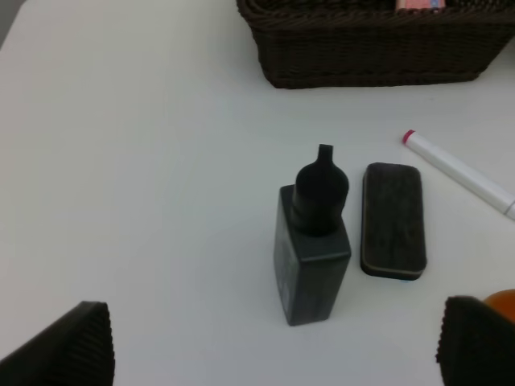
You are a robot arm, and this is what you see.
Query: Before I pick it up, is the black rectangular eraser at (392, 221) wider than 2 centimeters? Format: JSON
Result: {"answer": true}
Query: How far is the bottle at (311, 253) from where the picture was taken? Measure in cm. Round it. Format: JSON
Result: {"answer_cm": 30}
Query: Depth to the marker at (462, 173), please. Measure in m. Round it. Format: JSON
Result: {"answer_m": 0.46}
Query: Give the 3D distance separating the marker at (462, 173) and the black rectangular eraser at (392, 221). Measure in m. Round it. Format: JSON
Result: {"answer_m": 0.10}
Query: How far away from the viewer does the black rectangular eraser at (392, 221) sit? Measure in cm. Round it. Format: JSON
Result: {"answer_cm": 41}
